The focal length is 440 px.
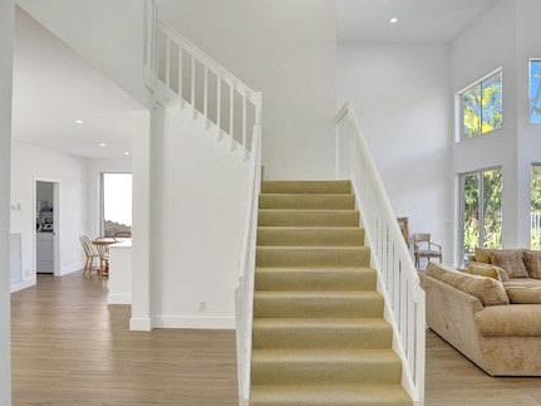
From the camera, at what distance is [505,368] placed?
382 centimetres

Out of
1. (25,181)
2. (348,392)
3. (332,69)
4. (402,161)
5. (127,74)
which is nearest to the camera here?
(348,392)

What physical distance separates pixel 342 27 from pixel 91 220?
7.20m

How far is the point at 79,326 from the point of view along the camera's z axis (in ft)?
17.4

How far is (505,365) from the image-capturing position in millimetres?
3813

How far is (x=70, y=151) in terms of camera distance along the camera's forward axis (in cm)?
917

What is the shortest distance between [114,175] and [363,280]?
8.24 m

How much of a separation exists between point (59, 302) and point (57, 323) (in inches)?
54.7

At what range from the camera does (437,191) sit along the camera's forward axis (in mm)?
10023

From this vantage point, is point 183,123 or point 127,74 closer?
point 127,74

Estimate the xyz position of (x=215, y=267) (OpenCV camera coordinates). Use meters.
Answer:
(-0.66, 0.76, 5.23)

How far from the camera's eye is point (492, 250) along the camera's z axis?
6800 millimetres

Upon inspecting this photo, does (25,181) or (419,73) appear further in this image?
(419,73)

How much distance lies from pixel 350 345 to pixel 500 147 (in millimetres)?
6194

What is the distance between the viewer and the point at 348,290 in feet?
13.2

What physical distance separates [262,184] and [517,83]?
16.7 ft

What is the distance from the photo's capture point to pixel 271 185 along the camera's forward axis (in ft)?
18.4

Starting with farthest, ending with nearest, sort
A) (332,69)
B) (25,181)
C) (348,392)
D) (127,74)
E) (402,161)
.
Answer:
(402,161), (25,181), (332,69), (127,74), (348,392)

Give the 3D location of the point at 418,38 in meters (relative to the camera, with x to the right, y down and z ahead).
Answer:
(3.29, -3.65, 9.88)

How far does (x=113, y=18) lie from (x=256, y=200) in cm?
210

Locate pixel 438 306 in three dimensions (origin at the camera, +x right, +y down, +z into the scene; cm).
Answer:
(185, 113, 487)

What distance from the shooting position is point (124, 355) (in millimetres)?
4266

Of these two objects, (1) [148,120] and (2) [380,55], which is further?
(2) [380,55]
